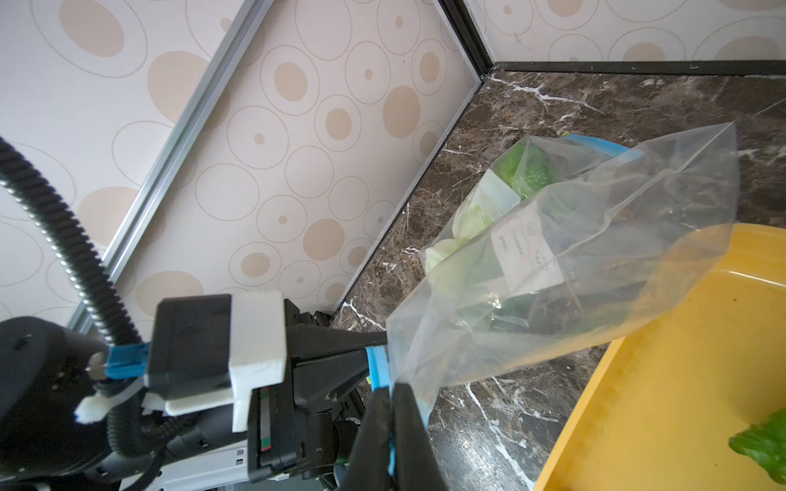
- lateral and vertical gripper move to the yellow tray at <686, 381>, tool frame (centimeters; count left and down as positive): (-30.3, 15.8)
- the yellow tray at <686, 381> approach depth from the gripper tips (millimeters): 134
